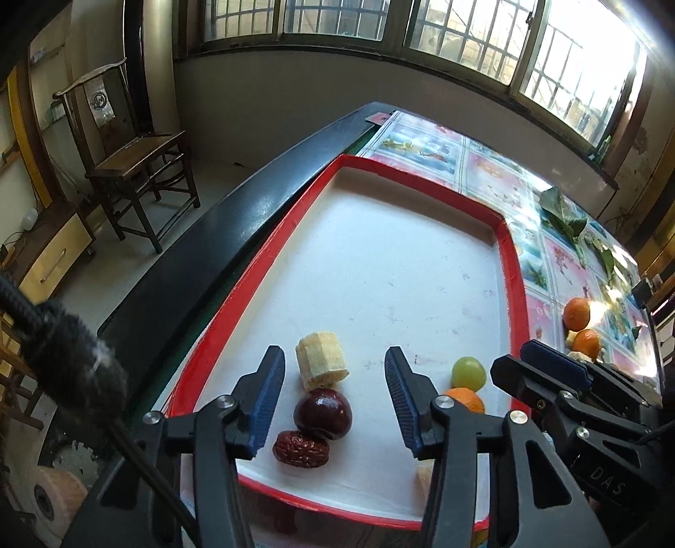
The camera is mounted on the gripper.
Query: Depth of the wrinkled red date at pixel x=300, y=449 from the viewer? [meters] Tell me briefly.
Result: From the lens, the wrinkled red date at pixel x=300, y=449 is about 0.11 meters away.
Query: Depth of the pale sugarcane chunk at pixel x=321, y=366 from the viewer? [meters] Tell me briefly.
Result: From the lens, the pale sugarcane chunk at pixel x=321, y=366 is about 0.12 meters away.
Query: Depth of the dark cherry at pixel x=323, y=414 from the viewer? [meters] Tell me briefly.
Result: From the lens, the dark cherry at pixel x=323, y=414 is about 0.11 meters away.
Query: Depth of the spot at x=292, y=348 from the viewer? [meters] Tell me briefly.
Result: From the lens, the spot at x=292, y=348 is about 0.15 meters away.
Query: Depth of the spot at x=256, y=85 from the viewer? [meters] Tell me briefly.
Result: From the lens, the spot at x=256, y=85 is about 1.04 meters away.
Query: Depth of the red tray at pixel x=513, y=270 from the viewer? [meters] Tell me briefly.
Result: From the lens, the red tray at pixel x=513, y=270 is about 0.20 meters away.
